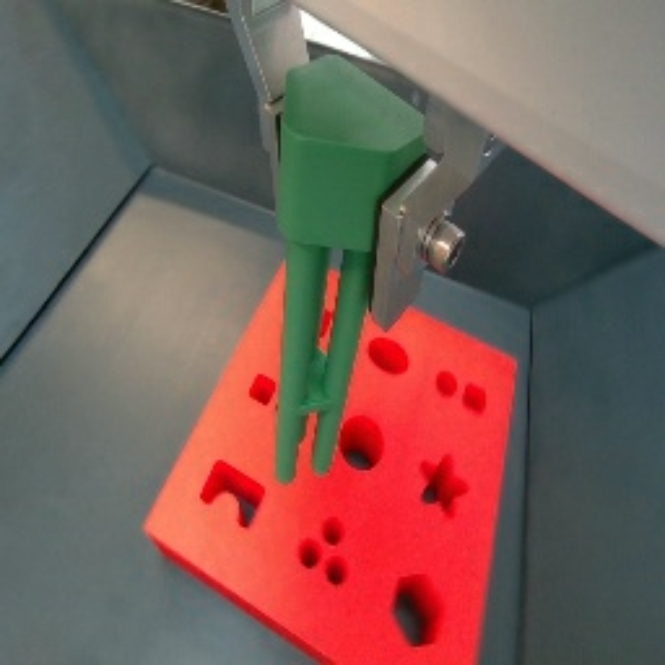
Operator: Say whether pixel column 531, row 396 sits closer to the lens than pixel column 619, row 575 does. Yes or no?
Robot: no
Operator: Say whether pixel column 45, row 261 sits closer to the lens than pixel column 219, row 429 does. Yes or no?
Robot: no
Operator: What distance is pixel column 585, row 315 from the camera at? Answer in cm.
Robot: 40.3 centimetres
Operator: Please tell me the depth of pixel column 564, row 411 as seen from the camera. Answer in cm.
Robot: 37.0 centimetres
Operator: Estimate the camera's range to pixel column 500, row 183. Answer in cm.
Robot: 40.7 centimetres
